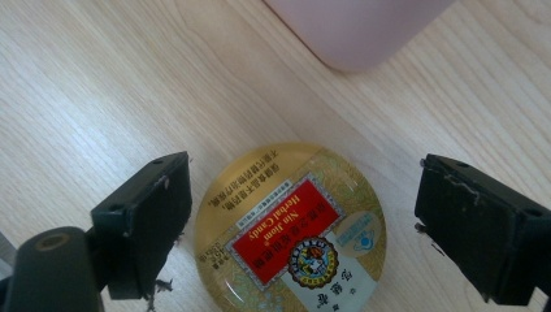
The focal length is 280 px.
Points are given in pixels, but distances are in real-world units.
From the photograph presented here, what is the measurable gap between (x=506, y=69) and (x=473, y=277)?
0.410ft

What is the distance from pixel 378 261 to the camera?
104 mm

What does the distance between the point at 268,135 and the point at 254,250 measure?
51mm

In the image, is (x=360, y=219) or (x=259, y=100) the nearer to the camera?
(x=360, y=219)

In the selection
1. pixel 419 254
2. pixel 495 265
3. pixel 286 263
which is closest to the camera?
pixel 495 265

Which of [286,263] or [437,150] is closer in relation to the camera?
[286,263]

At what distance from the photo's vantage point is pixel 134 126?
12.4 centimetres

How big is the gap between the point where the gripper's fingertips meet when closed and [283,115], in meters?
0.033

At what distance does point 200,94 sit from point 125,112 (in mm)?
34

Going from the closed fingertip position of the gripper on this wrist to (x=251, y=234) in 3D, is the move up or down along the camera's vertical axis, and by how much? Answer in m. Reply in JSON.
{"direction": "down", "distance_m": 0.020}

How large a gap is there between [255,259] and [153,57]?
9.9 centimetres

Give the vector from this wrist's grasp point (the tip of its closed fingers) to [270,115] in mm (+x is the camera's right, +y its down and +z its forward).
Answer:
(-11, -27, 18)

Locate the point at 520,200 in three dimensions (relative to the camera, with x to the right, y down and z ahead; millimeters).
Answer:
(57, 10, 65)

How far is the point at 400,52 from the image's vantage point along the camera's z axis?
0.459 ft

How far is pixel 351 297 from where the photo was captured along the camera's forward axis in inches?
4.02

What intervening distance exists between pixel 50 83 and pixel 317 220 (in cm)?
12.9

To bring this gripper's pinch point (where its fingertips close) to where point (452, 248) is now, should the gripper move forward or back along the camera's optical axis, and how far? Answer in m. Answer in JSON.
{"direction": "back", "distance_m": 0.033}

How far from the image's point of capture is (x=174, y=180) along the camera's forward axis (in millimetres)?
84

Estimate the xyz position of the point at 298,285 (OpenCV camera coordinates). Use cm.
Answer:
(0.9, 4.6, 10.1)

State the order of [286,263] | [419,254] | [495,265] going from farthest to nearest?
[419,254], [286,263], [495,265]

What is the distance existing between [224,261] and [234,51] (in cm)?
9.2

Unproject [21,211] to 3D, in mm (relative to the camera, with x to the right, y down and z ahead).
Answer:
(-105, 23, 117)

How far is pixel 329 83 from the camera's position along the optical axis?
134 mm

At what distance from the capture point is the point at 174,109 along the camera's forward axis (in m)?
0.126

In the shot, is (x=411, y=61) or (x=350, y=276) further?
(x=411, y=61)

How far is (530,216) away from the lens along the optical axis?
0.060 m

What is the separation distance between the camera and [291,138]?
0.426ft
